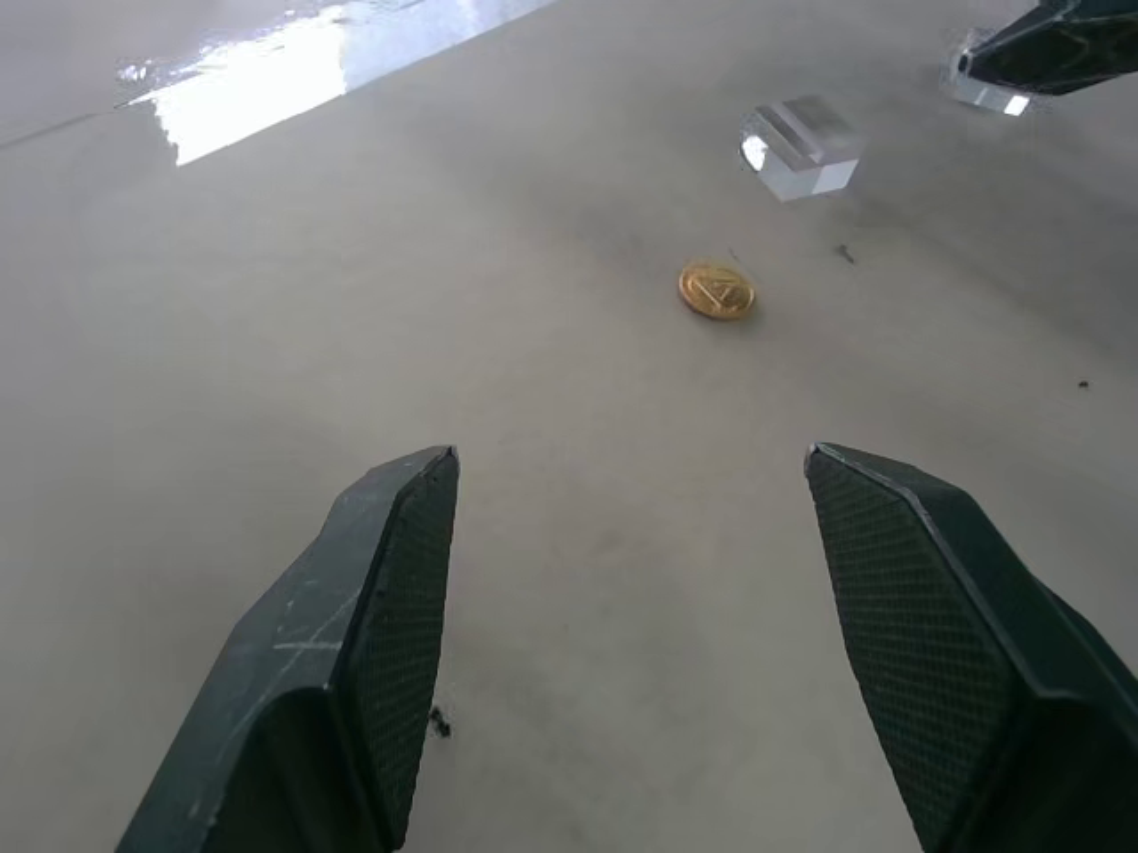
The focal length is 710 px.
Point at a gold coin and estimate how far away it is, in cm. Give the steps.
Pixel: (717, 292)
Edges: (679, 278), (752, 303)
Size in the image = √((752 - 679)² + (303 - 278)²) = 77 px
Actual size ≈ 2.3 cm
Distance from the camera = focal length · actual size / size in the image = 710 · 2.3 / 77 = 21.2 cm
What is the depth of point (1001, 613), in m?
0.062
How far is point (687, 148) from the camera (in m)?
0.258
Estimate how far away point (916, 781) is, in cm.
7.1
